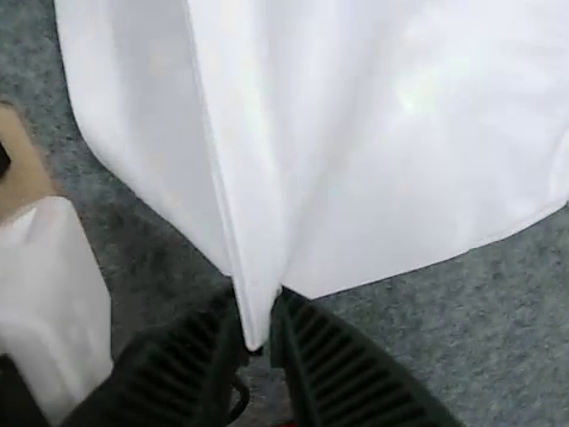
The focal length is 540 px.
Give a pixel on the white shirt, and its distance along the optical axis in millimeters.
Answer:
(388, 109), 200 millimeters

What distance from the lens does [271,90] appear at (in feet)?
0.570

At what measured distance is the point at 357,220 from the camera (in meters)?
0.209

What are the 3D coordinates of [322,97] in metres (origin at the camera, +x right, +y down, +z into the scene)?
(0.013, -0.040, 0.187)

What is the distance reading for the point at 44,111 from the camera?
0.180 meters

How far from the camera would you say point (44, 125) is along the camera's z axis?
0.594ft

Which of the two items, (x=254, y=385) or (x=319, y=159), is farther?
(x=254, y=385)

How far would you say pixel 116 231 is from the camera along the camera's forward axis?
19.8cm

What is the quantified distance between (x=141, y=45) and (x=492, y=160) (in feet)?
0.467

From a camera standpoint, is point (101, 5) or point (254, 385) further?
point (254, 385)

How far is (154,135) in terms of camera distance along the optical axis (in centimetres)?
18.4

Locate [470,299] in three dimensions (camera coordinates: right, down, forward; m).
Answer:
(0.090, 0.042, 0.258)

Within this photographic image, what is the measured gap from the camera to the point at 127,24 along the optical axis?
175mm

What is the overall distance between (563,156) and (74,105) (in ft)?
0.638

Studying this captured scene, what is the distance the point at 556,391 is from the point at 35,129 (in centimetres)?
29.3

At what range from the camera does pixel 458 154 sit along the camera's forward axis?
21.6cm

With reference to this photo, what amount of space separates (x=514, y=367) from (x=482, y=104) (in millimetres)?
151

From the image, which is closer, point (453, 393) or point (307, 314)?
point (307, 314)
